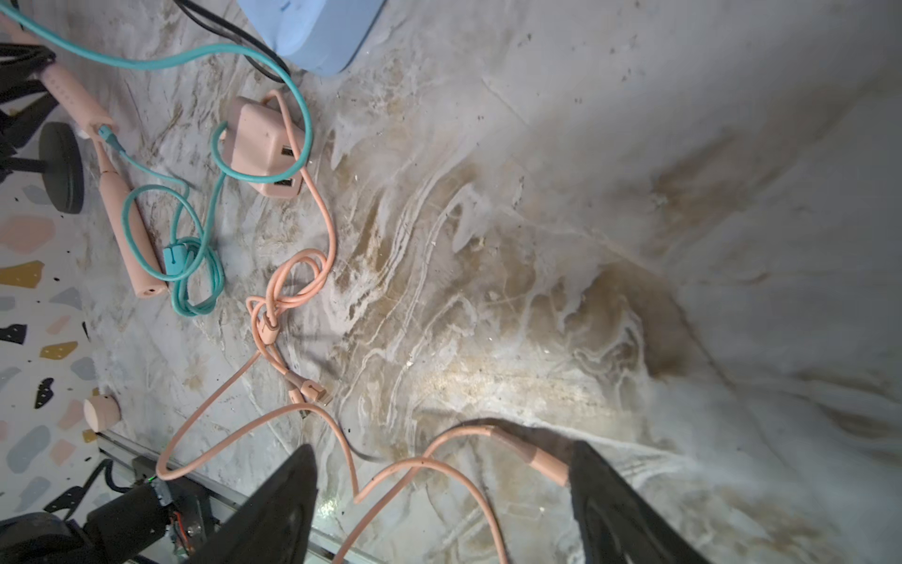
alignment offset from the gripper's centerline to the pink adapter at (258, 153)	Left: 11 cm, then up: 7 cm.
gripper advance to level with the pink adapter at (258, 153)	13 cm.
